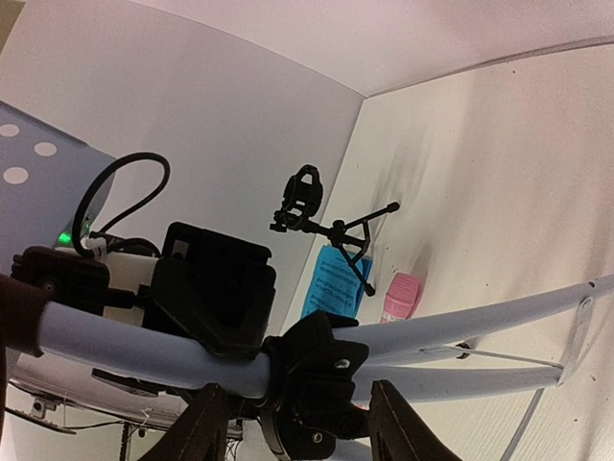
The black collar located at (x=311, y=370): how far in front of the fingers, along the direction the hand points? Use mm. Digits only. 15
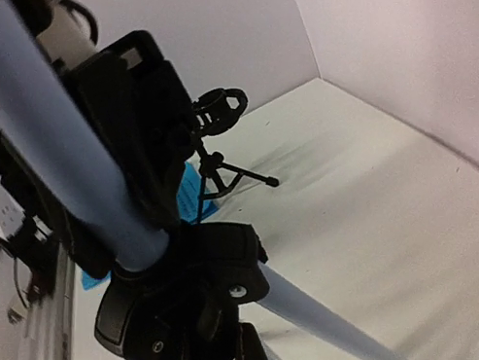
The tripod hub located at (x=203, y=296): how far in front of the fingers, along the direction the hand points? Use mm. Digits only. 9
